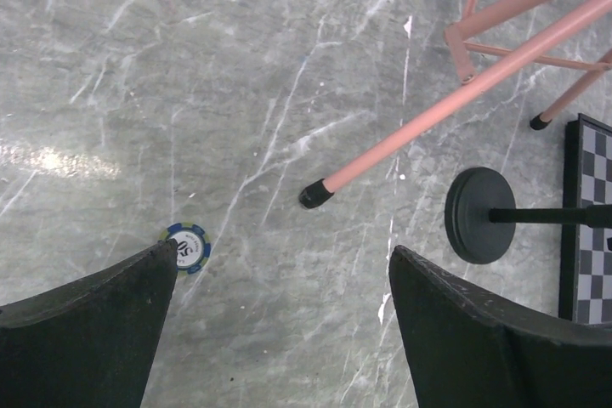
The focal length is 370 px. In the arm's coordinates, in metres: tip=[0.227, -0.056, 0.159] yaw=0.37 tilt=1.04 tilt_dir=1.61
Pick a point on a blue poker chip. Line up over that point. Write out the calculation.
Blue poker chip: at (186, 233)
Spot straight below the gripper: (193, 239)
Error right in the picture ≈ -0.006 m
Error up in the picture ≈ 0.004 m
Picture right, in the arm's axes = (cos(yaw), sin(yaw)) = (cos(0.37), sin(0.37)) = (0.932, 0.362)
Picture up, in the arm's axes = (-sin(yaw), cos(yaw)) = (-0.362, 0.932)
Move = error right · picture right + error up · picture up = -0.006 · (0.932, 0.362) + 0.004 · (-0.362, 0.932) = (-0.007, 0.002) m
New position = tip + move = (0.227, -0.056) + (-0.007, 0.002) = (0.220, -0.054) m
Length of the move = √((-0.007)² + 0.002²) = 0.007 m
Lined up before moving (within 0.02 m)? 0.007 < 0.02, so yes
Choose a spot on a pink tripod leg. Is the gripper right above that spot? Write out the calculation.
Pink tripod leg: at (389, 144)
Spot straight below the gripper: (193, 239)
Error right in the picture ≈ 0.125 m
Error up in the picture ≈ 0.074 m
Picture right, in the arm's axes = (cos(yaw), sin(yaw)) = (cos(0.37), sin(0.37)) = (0.932, 0.362)
Picture up, in the arm's axes = (-sin(yaw), cos(yaw)) = (-0.362, 0.932)
Move = error right · picture right + error up · picture up = 0.125 · (0.932, 0.362) + 0.074 · (-0.362, 0.932) = (0.090, 0.114) m
New position = tip + move = (0.227, -0.056) + (0.090, 0.114) = (0.317, 0.058) m
Length of the move = √(0.090² + 0.114²) = 0.145 m
Lined up (within 0.02 m)? 0.145 ≥ 0.02, so no
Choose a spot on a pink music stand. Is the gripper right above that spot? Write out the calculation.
Pink music stand: at (477, 21)
Spot straight below the gripper: (193, 239)
Error right in the picture ≈ 0.229 m
Error up in the picture ≈ 0.201 m
Picture right, in the arm's axes = (cos(yaw), sin(yaw)) = (cos(0.37), sin(0.37)) = (0.932, 0.362)
Picture up, in the arm's axes = (-sin(yaw), cos(yaw)) = (-0.362, 0.932)
Move = error right · picture right + error up · picture up = 0.229 · (0.932, 0.362) + 0.201 · (-0.362, 0.932) = (0.141, 0.270) m
New position = tip + move = (0.227, -0.056) + (0.141, 0.270) = (0.368, 0.214) m
Length of the move = √(0.141² + 0.270²) = 0.305 m
Lined up (within 0.02 m)? 0.305 ≥ 0.02, so no
